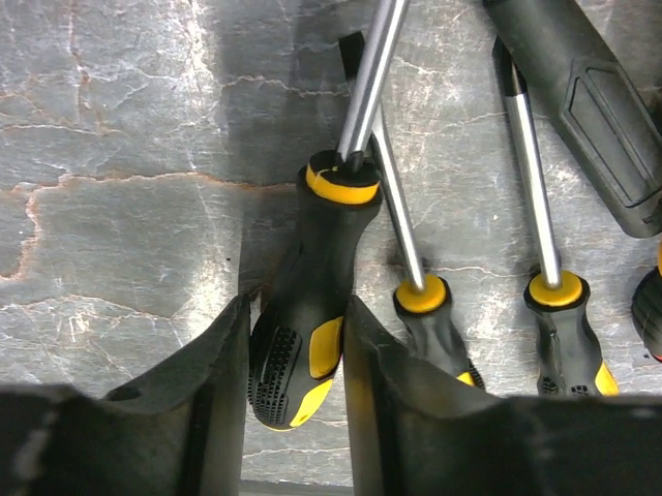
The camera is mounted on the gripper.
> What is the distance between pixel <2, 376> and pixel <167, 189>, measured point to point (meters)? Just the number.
0.122
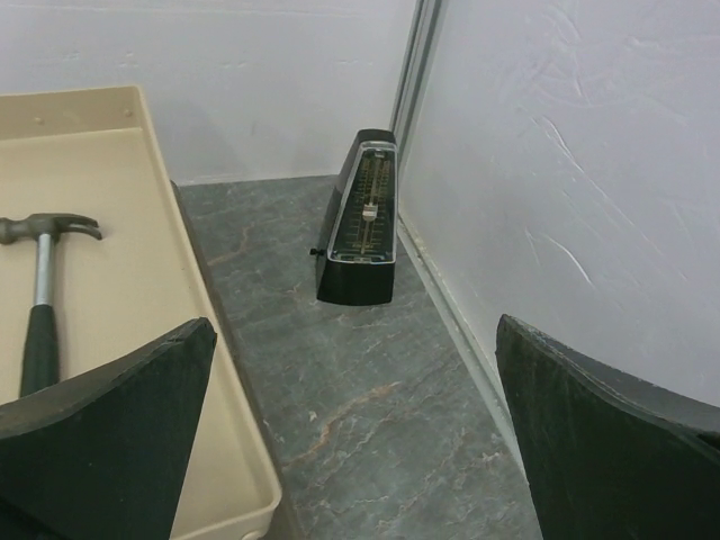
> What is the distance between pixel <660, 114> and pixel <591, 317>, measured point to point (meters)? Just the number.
0.179
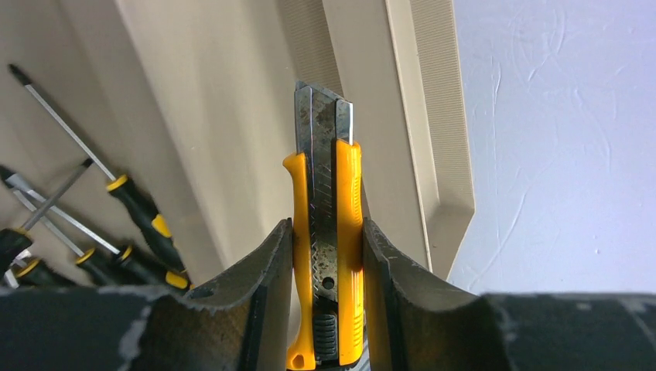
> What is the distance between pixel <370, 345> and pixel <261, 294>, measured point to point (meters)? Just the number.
0.067
